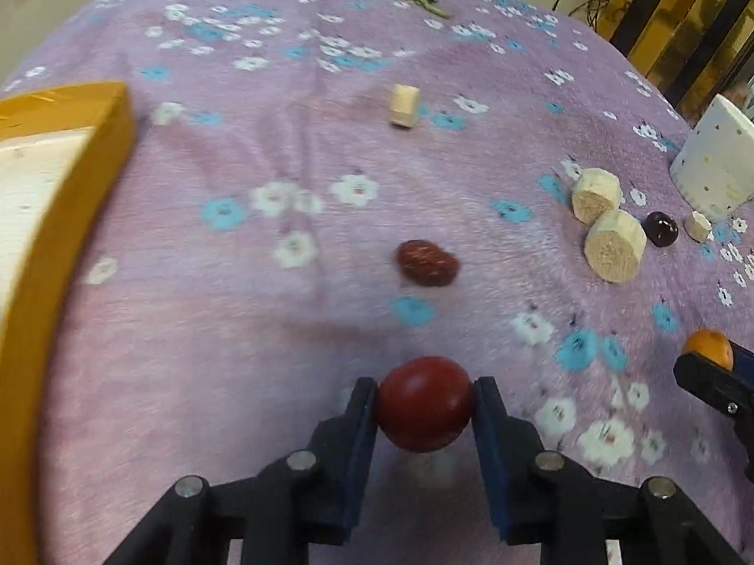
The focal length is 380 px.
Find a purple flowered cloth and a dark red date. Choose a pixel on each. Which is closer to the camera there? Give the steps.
Purple flowered cloth: at (281, 334), depth ≈ 14.8 cm
Dark red date: at (427, 262), depth ≈ 16.8 cm
Comparison: 14.8 < 16.8
Closer: purple flowered cloth
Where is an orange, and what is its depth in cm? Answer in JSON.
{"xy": [708, 349], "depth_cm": 14.4}
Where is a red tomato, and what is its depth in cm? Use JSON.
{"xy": [424, 403], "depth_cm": 10.3}
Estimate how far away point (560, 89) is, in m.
0.341
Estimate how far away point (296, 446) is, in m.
0.128
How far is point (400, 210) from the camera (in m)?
0.195
